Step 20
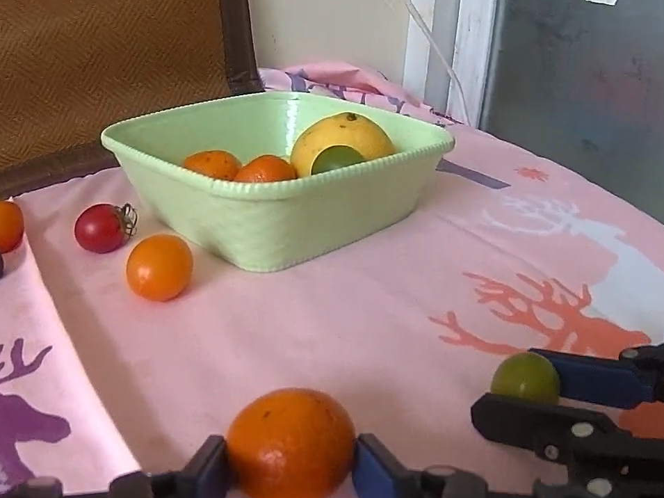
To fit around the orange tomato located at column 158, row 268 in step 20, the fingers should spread three centimetres.
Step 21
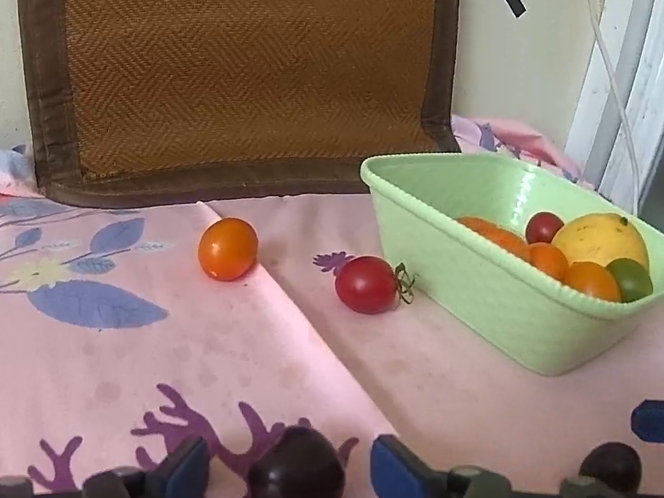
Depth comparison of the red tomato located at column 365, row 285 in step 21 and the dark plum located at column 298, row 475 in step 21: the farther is the red tomato.
